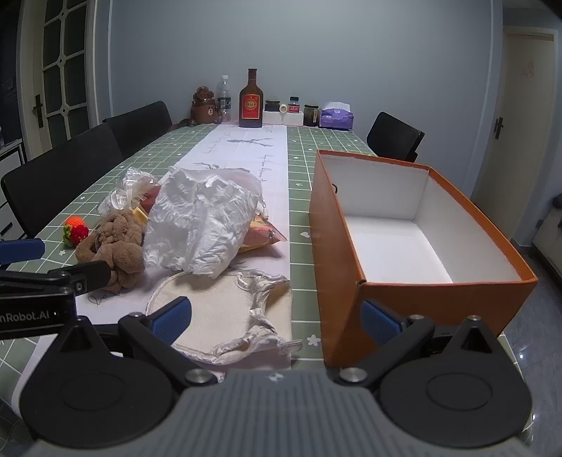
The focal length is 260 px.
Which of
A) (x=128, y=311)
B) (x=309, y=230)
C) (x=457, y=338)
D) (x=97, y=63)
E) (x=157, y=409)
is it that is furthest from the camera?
(x=97, y=63)

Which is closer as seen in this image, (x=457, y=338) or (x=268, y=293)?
(x=457, y=338)

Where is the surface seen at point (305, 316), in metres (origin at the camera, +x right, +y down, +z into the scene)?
(0.030, 0.086, 0.276)

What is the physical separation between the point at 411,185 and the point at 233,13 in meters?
1.089

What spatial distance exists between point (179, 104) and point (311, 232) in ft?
3.513

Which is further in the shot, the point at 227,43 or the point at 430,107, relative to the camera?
the point at 430,107

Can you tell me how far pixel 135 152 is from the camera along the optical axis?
751 mm

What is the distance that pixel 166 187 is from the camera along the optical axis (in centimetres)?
27.6

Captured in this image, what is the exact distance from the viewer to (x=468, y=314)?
0.179 m

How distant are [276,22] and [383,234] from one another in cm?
105.9

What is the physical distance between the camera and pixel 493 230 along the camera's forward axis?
0.240m

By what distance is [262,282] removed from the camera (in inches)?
11.09

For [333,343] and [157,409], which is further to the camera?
[333,343]

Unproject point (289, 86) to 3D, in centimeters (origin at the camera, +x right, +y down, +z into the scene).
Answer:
(5.4, -67.9, 105.3)

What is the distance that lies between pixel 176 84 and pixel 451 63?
138.0 centimetres

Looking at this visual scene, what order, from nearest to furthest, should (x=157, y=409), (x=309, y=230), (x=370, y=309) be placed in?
(x=157, y=409) → (x=370, y=309) → (x=309, y=230)

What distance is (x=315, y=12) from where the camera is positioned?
838mm

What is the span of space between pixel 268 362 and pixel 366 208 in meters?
0.326

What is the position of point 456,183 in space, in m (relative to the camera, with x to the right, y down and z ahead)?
(1.074, -0.319, 1.287)

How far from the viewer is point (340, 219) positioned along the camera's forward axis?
0.735 ft

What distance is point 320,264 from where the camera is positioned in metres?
0.305

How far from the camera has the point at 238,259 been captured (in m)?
0.345

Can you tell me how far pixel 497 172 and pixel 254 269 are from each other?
2772 millimetres
